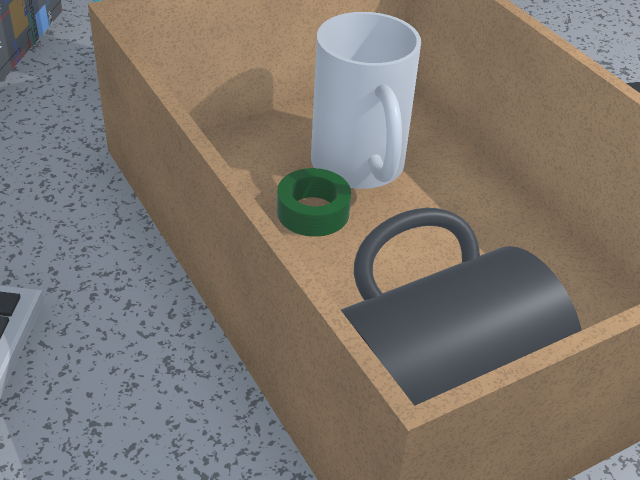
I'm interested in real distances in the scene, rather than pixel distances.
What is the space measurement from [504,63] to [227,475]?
0.34m

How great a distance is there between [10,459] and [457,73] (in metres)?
0.42

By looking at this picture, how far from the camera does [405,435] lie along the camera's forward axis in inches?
14.30

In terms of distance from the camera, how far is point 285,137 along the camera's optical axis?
0.70 meters

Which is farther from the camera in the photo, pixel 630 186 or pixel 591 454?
pixel 630 186

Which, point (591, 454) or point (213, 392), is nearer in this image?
point (591, 454)

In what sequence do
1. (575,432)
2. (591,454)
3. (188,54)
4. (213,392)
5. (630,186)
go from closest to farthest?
(575,432) → (591,454) → (213,392) → (630,186) → (188,54)

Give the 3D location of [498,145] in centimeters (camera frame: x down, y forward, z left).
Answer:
(-7.0, 67.4, -13.2)

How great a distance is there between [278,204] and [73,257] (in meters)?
0.14

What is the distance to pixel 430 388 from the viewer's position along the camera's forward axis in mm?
433

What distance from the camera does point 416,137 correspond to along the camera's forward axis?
2.309 feet

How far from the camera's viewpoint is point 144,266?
590mm

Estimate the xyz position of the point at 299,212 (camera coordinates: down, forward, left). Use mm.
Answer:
(-18, 603, 14)

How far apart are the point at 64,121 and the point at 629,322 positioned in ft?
1.52

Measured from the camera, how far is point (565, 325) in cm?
46.6

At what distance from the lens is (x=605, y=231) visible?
60.0cm

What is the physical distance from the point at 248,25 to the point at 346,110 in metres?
0.11

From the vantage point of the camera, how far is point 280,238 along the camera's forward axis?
439 millimetres

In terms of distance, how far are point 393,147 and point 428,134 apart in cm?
12.7

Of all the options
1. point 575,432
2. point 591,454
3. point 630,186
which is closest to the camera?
point 575,432

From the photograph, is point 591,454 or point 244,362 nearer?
point 591,454

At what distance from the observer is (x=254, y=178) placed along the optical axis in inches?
25.89

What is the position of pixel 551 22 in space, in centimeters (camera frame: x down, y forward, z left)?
(-20.3, 85.3, -21.6)
